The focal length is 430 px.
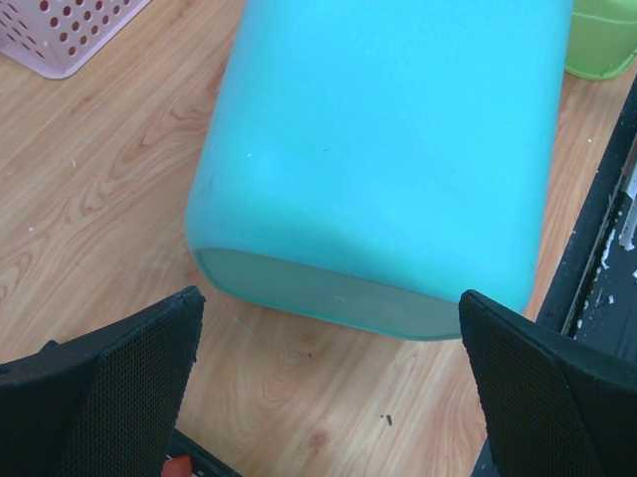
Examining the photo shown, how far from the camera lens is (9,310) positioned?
0.324m

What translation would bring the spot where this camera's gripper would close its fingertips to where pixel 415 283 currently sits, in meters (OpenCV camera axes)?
(0.038, -0.001, 0.034)

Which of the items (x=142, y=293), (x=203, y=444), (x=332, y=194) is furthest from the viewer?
(x=142, y=293)

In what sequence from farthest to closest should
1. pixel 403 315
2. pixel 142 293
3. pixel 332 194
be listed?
pixel 142 293
pixel 403 315
pixel 332 194

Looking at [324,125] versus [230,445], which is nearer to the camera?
[324,125]

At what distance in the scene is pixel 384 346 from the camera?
1.140 ft

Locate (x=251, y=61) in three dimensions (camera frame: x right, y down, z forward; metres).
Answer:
(-0.032, -0.084, 0.204)

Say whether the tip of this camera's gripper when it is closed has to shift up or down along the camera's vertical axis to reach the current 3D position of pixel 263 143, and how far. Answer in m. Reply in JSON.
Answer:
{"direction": "up", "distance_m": 0.061}

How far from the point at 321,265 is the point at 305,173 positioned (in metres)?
0.040

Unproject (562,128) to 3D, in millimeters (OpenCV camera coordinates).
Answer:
(257, -116, 442)

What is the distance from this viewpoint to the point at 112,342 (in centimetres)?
9.5

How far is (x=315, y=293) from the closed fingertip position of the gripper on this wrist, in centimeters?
8.8

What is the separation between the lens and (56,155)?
0.367 meters

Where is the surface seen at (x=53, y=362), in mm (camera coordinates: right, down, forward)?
(-51, 24, 84)

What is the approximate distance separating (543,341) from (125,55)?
43.6 centimetres

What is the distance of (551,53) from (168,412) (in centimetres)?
24.0

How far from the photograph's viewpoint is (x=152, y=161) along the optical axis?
14.81 inches

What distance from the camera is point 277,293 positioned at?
0.851 ft

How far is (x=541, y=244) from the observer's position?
394mm

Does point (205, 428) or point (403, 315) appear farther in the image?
point (205, 428)

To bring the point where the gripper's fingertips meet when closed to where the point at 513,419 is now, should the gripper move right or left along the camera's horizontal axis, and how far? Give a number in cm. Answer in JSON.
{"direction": "right", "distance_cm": 4.5}

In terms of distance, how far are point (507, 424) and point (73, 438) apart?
9.8cm

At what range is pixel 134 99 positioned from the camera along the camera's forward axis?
1.291 feet

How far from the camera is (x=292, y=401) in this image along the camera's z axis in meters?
0.326

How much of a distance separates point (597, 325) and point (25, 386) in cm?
43.0

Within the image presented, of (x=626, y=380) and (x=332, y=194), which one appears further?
(x=332, y=194)

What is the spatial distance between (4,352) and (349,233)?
0.290 metres
